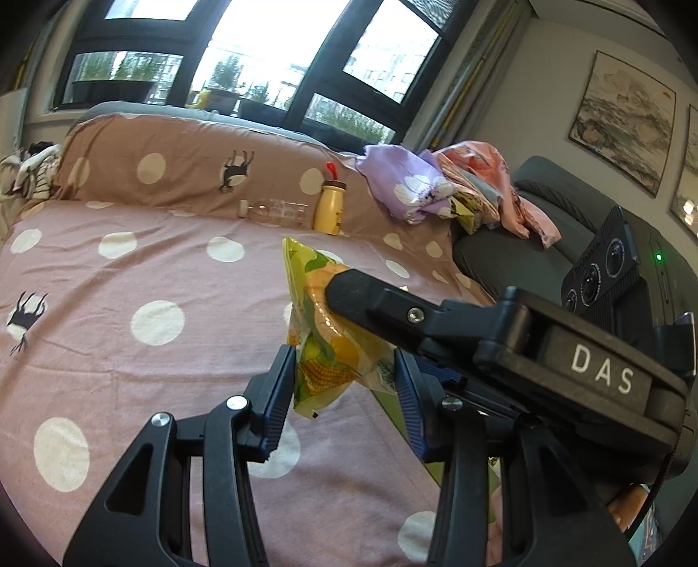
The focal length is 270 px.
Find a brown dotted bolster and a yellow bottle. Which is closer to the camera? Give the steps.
Brown dotted bolster: at (175, 170), depth ≈ 45.7 cm
Yellow bottle: at (330, 208), depth ≈ 65.8 cm
Comparison: 45.7 < 65.8
Closer: brown dotted bolster
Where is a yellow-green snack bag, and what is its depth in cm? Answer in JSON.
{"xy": [325, 371], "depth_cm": 10.2}
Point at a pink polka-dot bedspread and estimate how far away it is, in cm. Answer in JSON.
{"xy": [131, 271], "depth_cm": 28.1}
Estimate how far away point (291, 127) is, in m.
1.13
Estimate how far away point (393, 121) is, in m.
1.35
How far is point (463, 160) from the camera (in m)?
0.87
